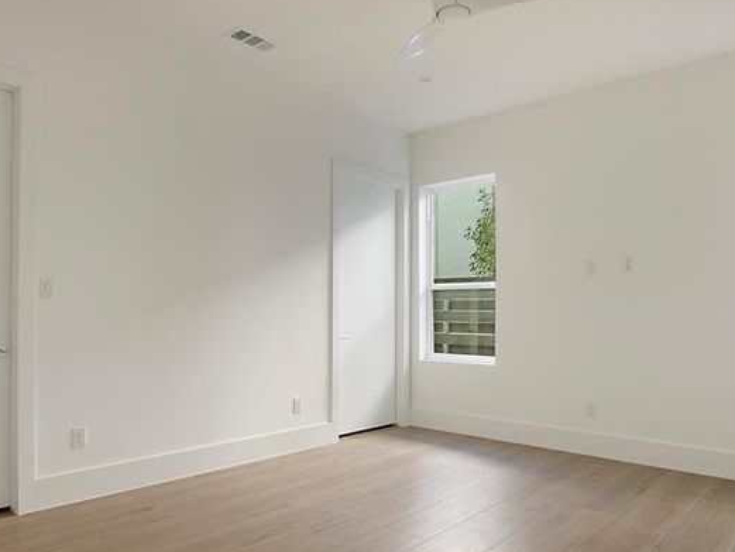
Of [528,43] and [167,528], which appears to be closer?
[167,528]

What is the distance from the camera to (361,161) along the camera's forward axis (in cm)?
546

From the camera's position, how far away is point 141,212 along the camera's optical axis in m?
3.90

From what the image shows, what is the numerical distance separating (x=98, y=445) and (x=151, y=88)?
2.32m

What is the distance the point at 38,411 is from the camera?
3.37m

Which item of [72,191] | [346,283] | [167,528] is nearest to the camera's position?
[167,528]

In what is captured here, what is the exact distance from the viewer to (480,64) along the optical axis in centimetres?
433

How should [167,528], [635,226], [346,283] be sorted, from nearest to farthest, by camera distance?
[167,528] → [635,226] → [346,283]

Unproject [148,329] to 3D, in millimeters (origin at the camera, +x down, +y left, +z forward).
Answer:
(361, 1437, 3887)

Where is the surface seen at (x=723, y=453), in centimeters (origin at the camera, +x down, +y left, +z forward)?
(123, -245, 399)

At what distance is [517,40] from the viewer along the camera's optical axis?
155 inches

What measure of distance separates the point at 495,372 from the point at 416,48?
3.02 metres

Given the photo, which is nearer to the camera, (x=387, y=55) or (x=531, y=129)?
(x=387, y=55)

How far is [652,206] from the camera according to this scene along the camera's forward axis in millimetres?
4442

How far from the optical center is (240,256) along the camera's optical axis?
4.45 m

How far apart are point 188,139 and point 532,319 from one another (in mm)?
3090

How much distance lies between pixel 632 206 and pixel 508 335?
1457 mm

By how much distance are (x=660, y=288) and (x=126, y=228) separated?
3768 mm

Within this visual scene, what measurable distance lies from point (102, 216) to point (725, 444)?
4398 mm

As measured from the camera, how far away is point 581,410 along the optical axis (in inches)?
185

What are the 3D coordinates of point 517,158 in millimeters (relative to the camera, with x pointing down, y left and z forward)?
(-1007, -1307, 5234)

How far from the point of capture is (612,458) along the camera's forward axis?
176 inches
